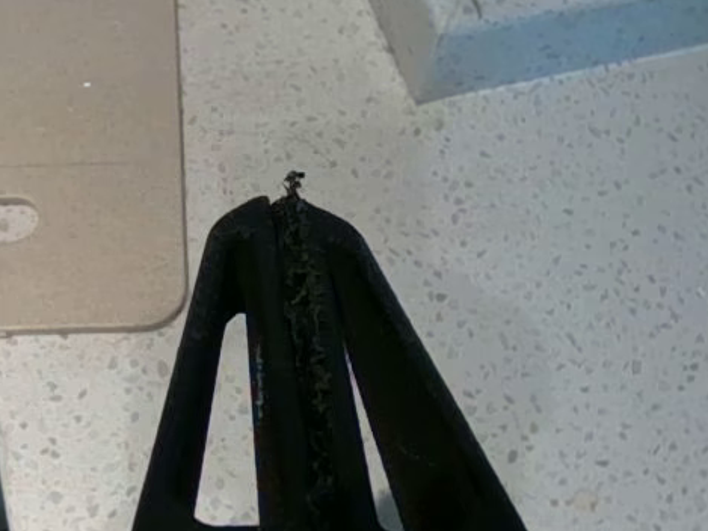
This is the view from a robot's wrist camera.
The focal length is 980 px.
What is the depth value of the counter at (578, 445)?
a) 7.4 centimetres b) 31.6 centimetres c) 65.5 centimetres d) 15.3 centimetres
Answer: b) 31.6 centimetres
What is the depth value of the spot at (584, 516)?
a) 19.5 centimetres b) 48.2 centimetres c) 30.6 centimetres d) 12.4 centimetres
Answer: c) 30.6 centimetres
What is the depth value of the spot at (426, 128)?
a) 17.2 centimetres b) 52.2 centimetres c) 36.0 centimetres d) 24.9 centimetres
Answer: c) 36.0 centimetres
What is the depth value of the spot at (468, 313)?
a) 33.0 centimetres b) 20.6 centimetres
Answer: a) 33.0 centimetres
What is the depth value of the spot at (689, 475)?
a) 16.0 centimetres b) 31.9 centimetres
Answer: b) 31.9 centimetres
What is the depth value of the spot at (76, 58)?
a) 94.2 centimetres b) 154.9 centimetres c) 57.3 centimetres d) 34.9 centimetres
Answer: d) 34.9 centimetres
